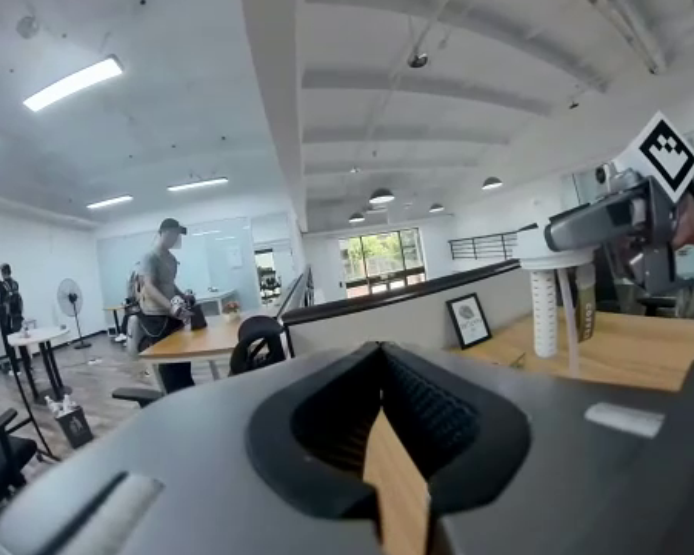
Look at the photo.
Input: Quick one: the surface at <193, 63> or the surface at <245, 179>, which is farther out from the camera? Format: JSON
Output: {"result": "surface at <245, 179>"}
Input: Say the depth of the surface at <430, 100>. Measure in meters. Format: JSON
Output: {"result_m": 3.37}
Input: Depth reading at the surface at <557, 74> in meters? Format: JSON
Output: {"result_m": 2.17}
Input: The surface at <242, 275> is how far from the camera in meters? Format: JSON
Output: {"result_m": 5.31}
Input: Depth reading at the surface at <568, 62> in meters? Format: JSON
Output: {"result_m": 1.65}
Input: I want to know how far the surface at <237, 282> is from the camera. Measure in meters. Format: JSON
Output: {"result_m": 5.27}
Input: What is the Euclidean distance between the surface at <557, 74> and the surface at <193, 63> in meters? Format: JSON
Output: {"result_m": 6.09}
